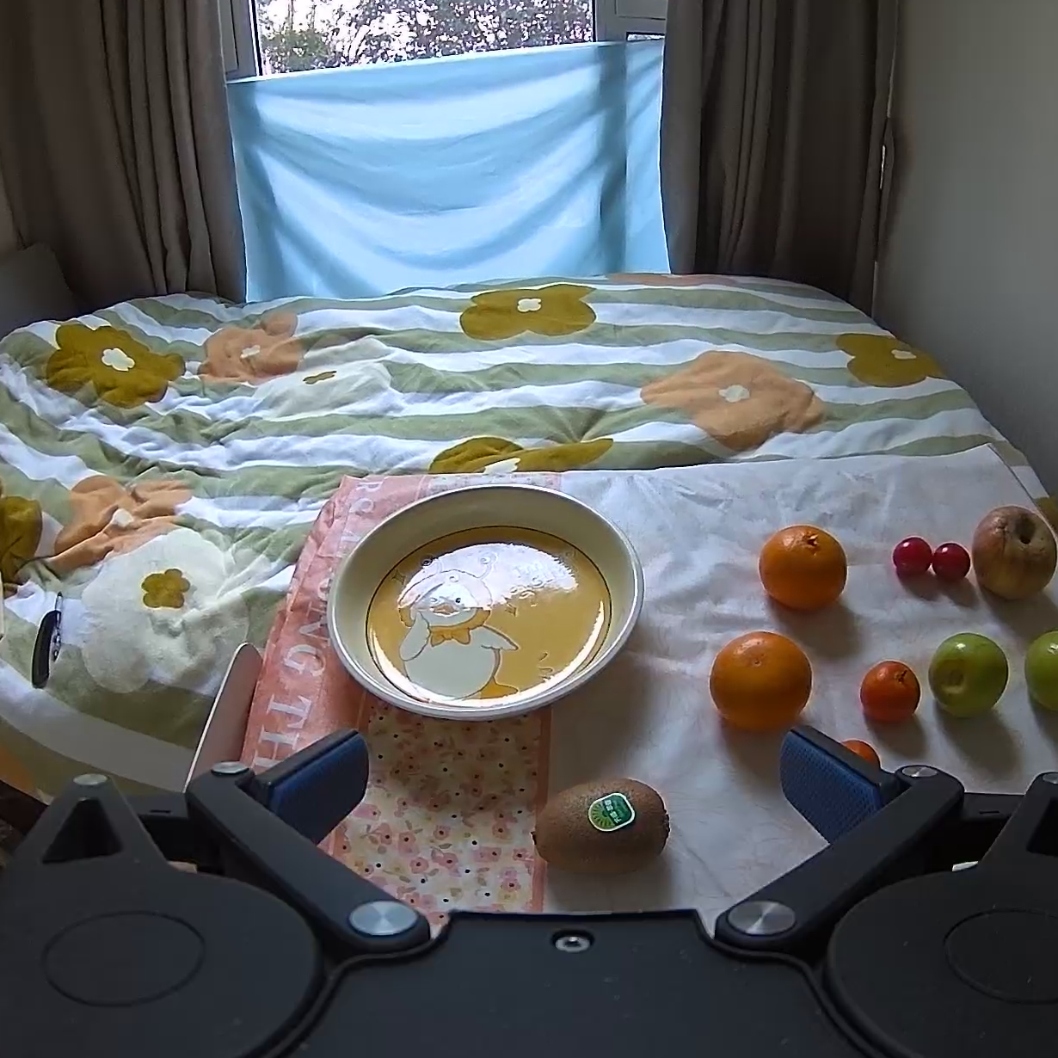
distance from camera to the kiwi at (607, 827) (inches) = 11.1
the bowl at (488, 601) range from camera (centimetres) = 42.2
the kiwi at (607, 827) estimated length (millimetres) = 66
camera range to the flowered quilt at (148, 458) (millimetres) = 900
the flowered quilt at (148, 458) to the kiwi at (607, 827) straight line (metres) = 1.016
